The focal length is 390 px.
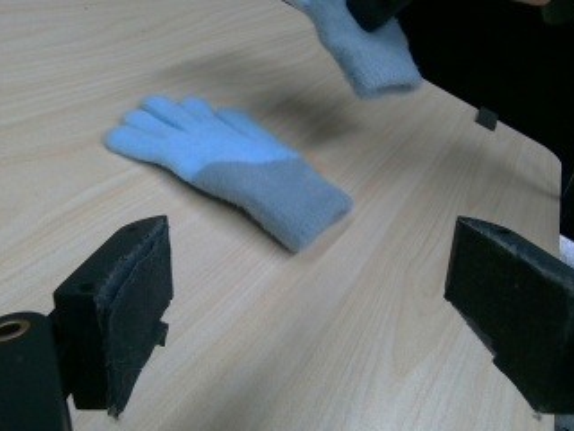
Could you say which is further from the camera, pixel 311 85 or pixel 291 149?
pixel 311 85

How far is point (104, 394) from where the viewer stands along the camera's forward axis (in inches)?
2.60

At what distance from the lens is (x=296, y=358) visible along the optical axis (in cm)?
15.5

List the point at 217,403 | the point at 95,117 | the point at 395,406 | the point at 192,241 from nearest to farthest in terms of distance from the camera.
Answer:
the point at 217,403
the point at 395,406
the point at 192,241
the point at 95,117

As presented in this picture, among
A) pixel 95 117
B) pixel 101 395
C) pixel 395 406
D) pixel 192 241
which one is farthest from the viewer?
pixel 95 117

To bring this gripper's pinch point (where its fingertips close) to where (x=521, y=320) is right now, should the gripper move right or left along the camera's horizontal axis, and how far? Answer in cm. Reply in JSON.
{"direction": "right", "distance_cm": 3.9}

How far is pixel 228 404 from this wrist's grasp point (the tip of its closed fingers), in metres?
0.07

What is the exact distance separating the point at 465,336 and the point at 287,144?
15.3cm

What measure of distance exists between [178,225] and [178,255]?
0.060 ft

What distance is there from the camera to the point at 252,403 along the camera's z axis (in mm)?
138

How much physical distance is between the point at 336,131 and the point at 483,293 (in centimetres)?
22.1

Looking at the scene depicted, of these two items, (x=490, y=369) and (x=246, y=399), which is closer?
(x=246, y=399)

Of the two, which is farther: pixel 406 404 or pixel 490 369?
pixel 490 369

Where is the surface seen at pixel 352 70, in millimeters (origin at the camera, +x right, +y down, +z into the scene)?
(36, -79, 213)

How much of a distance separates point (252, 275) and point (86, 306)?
0.12 meters

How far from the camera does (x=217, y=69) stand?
0.30 metres

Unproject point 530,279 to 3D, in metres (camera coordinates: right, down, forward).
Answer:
(0.046, 0.012, 0.074)

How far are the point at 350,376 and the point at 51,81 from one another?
0.23 metres

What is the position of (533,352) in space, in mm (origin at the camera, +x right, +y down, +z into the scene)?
(46, 26, 73)

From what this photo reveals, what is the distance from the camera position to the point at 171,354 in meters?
0.14

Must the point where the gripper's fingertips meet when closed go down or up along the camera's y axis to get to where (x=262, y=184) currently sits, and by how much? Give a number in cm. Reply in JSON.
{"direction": "up", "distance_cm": 2.3}

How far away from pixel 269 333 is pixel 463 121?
323 millimetres

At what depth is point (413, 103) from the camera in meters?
0.38

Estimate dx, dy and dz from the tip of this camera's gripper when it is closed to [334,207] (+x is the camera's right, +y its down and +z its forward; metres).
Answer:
(0.018, -0.012, 0.091)

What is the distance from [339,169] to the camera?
0.847 ft

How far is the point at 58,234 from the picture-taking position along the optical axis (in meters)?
0.16

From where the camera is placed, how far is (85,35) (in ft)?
0.91
